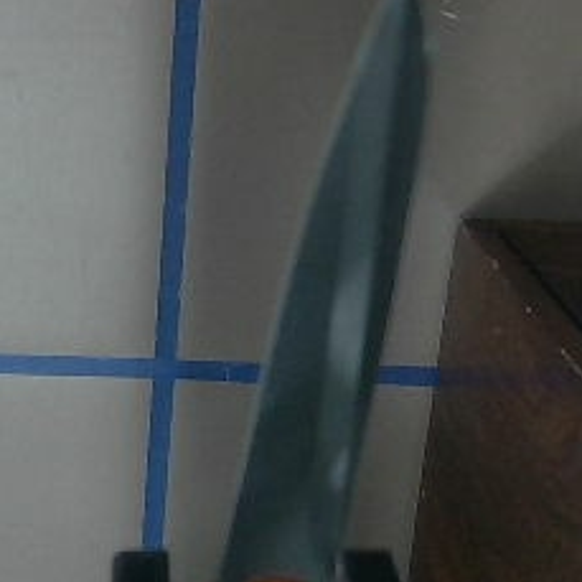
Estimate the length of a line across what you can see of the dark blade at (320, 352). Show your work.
Actual size: about 1.2 cm
Endpoints: (274, 343), (376, 364)
Size in pixels = sqrt((376 - 274)^2 + (364 - 343)^2) = 104 px
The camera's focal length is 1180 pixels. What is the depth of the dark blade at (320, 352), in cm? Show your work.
Distance from the camera = focal length * actual size / size in pixels = 1180 * 1.2 / 104 = 13.6 cm
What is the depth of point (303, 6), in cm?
47.4
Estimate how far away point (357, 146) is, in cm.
12.3
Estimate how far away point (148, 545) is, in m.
0.58
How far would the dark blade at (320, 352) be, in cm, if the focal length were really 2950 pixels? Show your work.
Distance from the camera = focal length * actual size / size in pixels = 2950 * 1.2 / 104 = 34.0 cm
